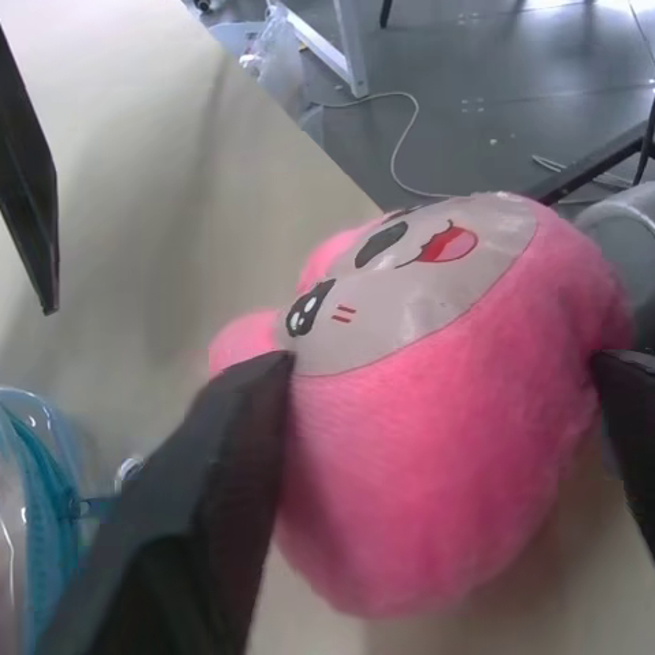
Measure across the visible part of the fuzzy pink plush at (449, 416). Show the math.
True size ≈ 7.6 cm
Edges: (374, 222), (507, 564)
Size in the image = √((507 - 374)² + (564 - 222)²) = 367 px
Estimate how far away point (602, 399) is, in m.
0.09
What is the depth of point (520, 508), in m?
0.09
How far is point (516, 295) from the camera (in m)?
0.09
